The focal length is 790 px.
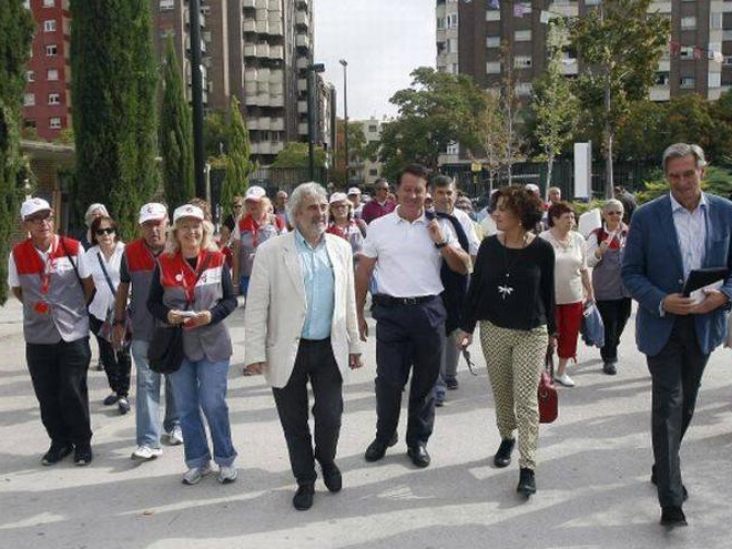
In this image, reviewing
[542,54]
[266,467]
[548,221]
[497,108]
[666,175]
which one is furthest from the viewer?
[542,54]

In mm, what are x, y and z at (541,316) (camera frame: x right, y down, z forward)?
(1075, 258, 4893)

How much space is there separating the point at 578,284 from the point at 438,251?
243 centimetres

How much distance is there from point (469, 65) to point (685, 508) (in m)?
72.5

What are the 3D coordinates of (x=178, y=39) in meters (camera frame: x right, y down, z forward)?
(-16.79, -21.00, 70.37)

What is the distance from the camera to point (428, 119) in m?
63.4

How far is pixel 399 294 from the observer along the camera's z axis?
5256mm

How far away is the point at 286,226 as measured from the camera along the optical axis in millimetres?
12723

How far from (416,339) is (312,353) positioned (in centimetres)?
90

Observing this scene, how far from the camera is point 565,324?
7.41 m

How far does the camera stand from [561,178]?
31.6 metres

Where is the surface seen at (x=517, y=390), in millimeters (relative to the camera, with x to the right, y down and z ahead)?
(923, 710, 4872)

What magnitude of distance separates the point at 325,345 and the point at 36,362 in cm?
223

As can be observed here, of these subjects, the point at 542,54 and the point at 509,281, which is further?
the point at 542,54

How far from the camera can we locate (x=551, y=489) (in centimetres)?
486

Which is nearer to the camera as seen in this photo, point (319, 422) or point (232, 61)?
point (319, 422)

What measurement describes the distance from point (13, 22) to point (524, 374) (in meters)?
8.80

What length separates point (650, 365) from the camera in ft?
14.5

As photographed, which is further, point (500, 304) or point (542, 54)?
point (542, 54)

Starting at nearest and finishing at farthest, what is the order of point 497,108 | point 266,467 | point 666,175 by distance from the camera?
point 666,175 < point 266,467 < point 497,108

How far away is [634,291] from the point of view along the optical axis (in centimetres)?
439

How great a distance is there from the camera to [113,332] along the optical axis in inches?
227

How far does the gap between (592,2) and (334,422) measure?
71.9 meters
